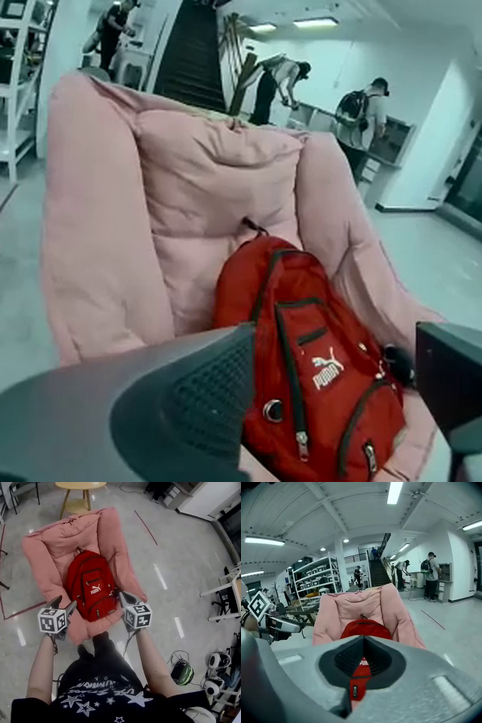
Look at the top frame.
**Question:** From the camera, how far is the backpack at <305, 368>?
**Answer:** I'd estimate 1.2 feet.

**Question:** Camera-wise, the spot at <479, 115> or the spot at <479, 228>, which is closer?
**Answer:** Should be the spot at <479, 115>.

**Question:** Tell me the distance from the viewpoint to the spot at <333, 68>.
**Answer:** Maybe 11.1 feet.

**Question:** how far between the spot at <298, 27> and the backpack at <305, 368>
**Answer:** Estimated: 20.1 feet.

